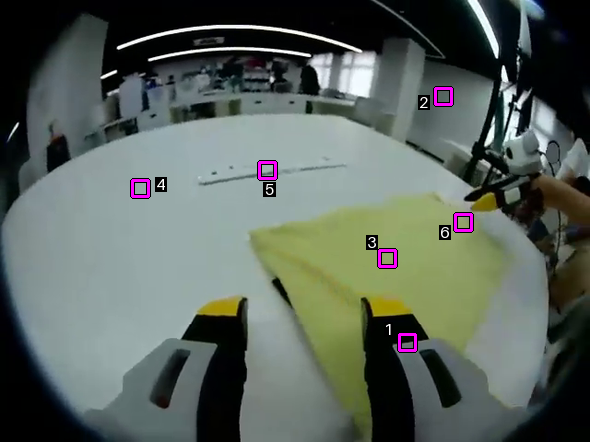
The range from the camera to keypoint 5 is 13.1 inches.
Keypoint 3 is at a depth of 7.6 inches.
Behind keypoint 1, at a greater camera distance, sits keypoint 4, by 7.3 inches.
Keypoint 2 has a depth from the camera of 118.2 inches.
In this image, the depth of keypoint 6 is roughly 10.5 inches.
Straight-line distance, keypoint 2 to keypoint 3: 200.2 inches.
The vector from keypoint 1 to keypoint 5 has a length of 12.5 inches.
